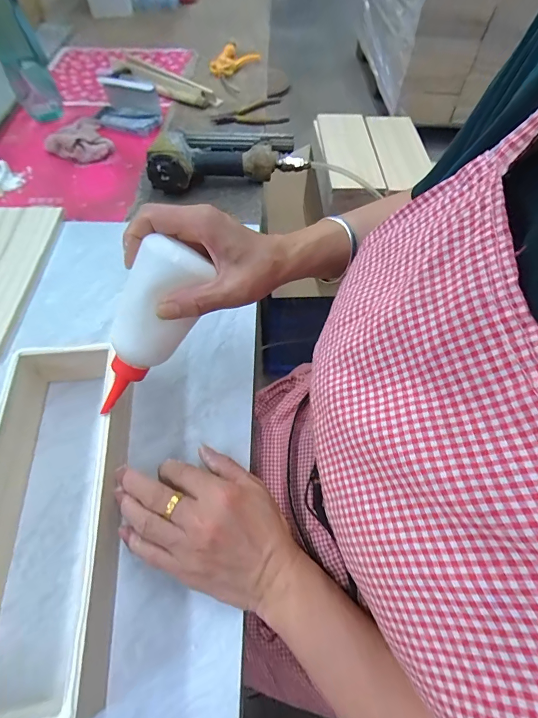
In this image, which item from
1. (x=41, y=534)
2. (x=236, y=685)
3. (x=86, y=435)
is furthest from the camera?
(x=86, y=435)

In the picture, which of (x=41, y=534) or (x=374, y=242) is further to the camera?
(x=41, y=534)

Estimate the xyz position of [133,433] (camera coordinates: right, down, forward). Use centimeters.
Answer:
(-14.1, 7.8, 37.1)

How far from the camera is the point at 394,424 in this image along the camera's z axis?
154 mm

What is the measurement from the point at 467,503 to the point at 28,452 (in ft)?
1.26

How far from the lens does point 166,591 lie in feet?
0.96

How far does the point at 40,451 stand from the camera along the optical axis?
357 mm

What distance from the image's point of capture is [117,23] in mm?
1028

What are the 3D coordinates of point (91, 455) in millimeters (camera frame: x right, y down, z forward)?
(-178, 97, 355)

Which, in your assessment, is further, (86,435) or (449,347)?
(86,435)

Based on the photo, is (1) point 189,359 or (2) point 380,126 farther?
(2) point 380,126

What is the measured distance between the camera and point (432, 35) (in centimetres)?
148.1

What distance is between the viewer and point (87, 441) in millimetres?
365

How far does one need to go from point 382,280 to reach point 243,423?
0.23 metres

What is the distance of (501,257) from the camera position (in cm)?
13.8

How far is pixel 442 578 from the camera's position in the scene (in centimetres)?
12.9

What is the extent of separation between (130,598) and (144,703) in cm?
6.7

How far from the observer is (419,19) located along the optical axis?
1.44m

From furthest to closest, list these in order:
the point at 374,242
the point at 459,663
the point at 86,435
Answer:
the point at 86,435 → the point at 374,242 → the point at 459,663

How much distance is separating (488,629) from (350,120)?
0.95 m

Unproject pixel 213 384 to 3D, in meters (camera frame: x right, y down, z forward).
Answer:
(-0.062, 0.028, 0.393)

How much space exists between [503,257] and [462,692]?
0.513 ft

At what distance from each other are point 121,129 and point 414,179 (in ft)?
2.17
